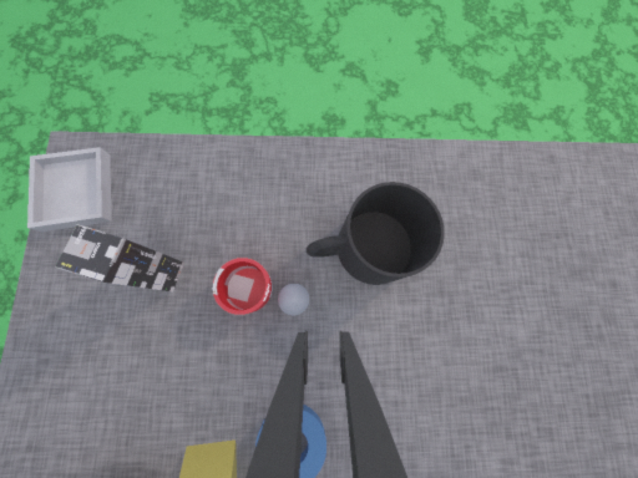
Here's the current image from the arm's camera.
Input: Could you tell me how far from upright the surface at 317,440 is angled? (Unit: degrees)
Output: 89
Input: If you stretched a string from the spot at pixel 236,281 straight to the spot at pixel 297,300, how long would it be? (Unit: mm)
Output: 76
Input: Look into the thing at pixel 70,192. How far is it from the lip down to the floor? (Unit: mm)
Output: 12
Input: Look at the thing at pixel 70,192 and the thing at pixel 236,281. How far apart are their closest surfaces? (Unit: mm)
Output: 146
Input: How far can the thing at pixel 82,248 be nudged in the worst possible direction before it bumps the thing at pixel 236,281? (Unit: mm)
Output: 49
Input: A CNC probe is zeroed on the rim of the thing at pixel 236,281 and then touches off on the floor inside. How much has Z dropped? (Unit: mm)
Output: 39
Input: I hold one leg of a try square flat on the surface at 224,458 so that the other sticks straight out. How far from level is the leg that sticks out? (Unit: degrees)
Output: 45
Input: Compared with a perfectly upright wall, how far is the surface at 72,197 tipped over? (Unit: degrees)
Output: 90
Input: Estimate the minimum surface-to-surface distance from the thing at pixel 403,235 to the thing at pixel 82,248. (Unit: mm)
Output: 132
